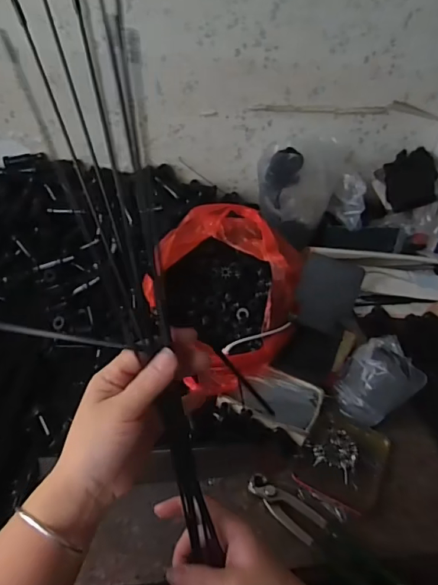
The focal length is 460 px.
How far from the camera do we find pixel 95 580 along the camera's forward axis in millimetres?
464

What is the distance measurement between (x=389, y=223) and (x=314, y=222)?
146 mm

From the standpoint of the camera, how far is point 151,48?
2.459 ft

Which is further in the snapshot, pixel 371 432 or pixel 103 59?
pixel 103 59

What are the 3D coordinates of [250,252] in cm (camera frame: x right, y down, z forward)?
(4.6, -5.8, 67.3)

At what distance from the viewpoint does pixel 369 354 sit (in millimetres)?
637

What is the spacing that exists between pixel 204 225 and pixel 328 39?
1.243 ft

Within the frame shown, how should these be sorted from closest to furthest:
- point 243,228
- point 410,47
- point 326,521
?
1. point 326,521
2. point 243,228
3. point 410,47

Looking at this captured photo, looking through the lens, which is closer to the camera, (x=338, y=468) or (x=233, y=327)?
(x=338, y=468)

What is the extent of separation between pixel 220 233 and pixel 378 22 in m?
0.437

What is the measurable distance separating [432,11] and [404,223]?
342 millimetres

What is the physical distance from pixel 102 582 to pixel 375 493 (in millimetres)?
324

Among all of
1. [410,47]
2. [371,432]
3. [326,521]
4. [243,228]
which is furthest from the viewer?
[410,47]

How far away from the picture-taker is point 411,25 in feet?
2.528

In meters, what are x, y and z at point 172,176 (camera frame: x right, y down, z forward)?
(-0.089, -0.219, 0.886)

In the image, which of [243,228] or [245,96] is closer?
[243,228]

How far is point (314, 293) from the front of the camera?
640 mm

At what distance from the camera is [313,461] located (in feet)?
1.914

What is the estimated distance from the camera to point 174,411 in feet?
1.155

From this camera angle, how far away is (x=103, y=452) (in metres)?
0.305

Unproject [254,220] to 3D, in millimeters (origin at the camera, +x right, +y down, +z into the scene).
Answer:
(54, -110, 711)

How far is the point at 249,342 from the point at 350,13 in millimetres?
550

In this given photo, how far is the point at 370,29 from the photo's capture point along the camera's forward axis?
76.6 cm
